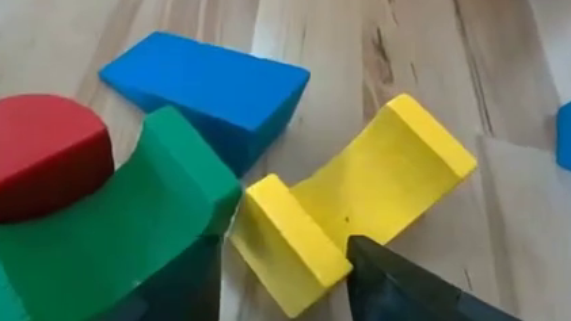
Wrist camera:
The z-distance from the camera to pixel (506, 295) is 13.7 cm.
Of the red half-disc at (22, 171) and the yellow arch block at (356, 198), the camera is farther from the yellow arch block.
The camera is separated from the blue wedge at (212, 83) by 13.0 cm.
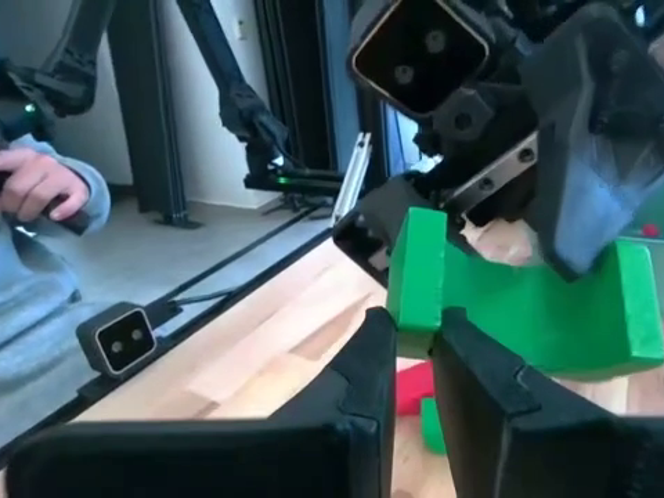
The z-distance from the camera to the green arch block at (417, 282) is 10.2 cm.
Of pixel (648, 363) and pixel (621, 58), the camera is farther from pixel (621, 58).
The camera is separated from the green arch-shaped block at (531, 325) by 11.6 cm.
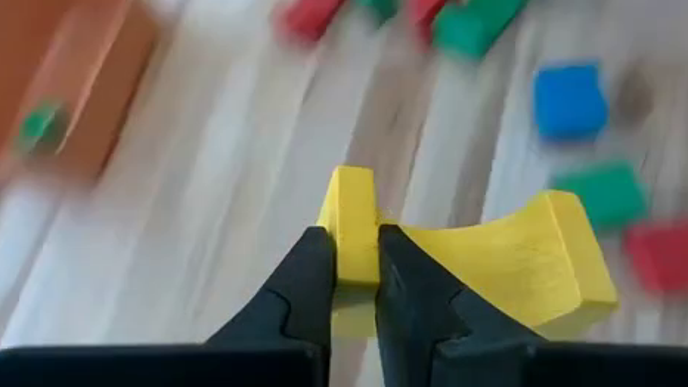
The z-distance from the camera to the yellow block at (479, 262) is 12.6 cm.
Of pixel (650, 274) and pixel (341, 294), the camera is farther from pixel (650, 274).
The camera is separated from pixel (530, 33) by 29.8 cm.
